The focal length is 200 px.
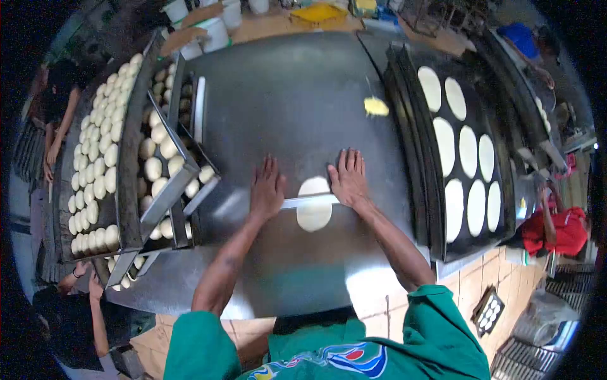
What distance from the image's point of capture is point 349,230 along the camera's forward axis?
48.8 cm

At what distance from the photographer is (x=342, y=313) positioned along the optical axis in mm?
490

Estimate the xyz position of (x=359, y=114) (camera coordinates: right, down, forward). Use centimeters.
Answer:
(15.9, -25.0, 53.4)

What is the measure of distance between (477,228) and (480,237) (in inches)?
1.88

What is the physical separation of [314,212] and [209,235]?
12.14 inches

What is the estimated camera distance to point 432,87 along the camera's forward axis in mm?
427

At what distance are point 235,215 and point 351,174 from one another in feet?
1.09

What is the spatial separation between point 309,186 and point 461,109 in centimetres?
55.9

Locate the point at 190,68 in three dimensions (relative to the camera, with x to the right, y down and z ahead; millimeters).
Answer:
(-498, -550, 584)

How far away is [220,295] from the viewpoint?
0.958 ft

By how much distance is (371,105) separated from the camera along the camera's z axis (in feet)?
1.75

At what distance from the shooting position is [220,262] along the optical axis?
0.33m

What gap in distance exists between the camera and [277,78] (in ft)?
1.86

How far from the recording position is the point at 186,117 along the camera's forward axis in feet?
1.55

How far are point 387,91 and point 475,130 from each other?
1.097ft

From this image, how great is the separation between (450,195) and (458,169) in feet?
0.30

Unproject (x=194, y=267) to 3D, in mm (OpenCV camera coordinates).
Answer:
(-334, 208, 479)

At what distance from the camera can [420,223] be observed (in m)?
0.45
